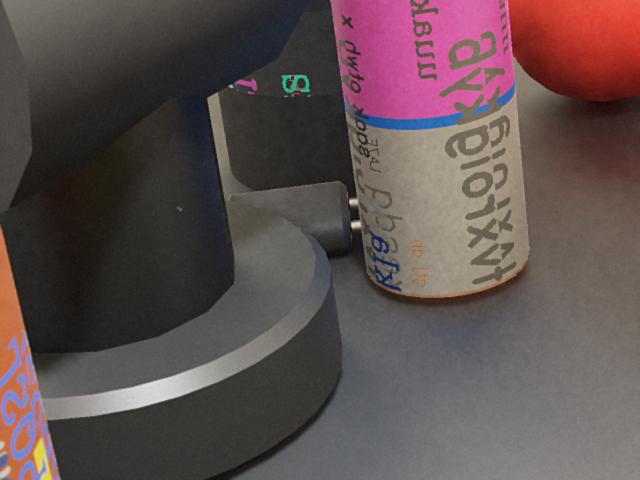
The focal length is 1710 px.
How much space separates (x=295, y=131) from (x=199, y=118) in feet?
0.488

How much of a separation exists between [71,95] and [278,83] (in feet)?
0.666

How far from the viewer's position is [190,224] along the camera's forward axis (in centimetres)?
46.4

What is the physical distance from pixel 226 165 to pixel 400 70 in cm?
17.3

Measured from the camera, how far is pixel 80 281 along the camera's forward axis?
1.490ft

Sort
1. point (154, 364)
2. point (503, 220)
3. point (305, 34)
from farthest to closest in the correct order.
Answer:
point (305, 34) > point (503, 220) > point (154, 364)

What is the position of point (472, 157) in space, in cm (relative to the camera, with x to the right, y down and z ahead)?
(4.6, -2.5, 51.3)

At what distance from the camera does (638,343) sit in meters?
0.499

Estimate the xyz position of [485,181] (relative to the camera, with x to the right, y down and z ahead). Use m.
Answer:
(0.050, -0.018, 0.518)

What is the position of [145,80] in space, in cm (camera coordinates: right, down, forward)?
(-4.4, -4.0, 42.9)

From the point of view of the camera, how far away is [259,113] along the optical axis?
61.5cm

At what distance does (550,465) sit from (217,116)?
0.991 ft

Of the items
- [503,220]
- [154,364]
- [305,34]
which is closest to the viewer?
[154,364]

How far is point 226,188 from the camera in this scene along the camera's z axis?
2.102ft

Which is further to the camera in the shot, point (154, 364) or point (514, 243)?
point (514, 243)

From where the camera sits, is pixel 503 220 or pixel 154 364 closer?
pixel 154 364

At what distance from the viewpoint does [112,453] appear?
1.464 ft

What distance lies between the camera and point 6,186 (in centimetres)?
41.5

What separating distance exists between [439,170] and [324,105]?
102mm

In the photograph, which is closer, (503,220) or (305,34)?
(503,220)

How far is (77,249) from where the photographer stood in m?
0.450

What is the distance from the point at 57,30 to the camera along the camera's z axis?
1.307ft

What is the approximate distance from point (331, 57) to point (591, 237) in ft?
0.365
